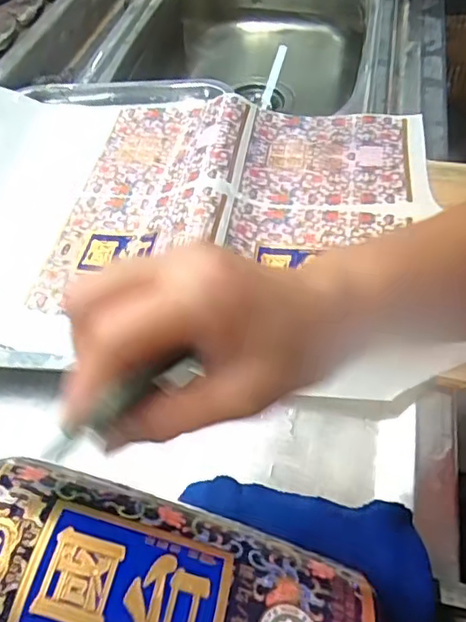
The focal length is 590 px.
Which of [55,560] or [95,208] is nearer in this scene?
[55,560]

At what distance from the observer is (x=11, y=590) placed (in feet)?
0.672

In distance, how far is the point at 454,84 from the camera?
0.971m

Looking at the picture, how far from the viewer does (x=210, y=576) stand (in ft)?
0.718

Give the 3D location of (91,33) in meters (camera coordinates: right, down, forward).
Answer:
(-0.203, -0.400, 0.804)

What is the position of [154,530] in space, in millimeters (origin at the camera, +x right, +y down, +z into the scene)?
(-29, 79, 227)

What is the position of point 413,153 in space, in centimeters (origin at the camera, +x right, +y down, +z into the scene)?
(16.1, -14.2, 52.1)

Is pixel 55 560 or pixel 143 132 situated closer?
pixel 55 560

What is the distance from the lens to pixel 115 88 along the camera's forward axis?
602 millimetres

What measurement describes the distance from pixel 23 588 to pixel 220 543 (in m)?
0.070

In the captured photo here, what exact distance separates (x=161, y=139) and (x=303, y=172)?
0.147 meters

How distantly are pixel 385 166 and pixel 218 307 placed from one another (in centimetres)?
35.7

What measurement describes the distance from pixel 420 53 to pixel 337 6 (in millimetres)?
288

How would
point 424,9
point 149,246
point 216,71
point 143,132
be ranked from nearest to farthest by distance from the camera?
1. point 149,246
2. point 143,132
3. point 424,9
4. point 216,71

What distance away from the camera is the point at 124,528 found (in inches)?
8.80

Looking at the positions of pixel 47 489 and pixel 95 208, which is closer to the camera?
pixel 47 489

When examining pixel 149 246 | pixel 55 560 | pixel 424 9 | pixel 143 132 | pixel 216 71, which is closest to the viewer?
pixel 55 560

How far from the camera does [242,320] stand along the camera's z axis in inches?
8.42

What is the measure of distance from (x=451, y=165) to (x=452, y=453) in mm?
259

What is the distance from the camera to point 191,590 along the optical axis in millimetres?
214

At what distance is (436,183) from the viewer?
0.497 meters

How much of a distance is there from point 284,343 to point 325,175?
12.74 inches

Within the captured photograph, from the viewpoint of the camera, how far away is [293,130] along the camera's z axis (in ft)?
1.838
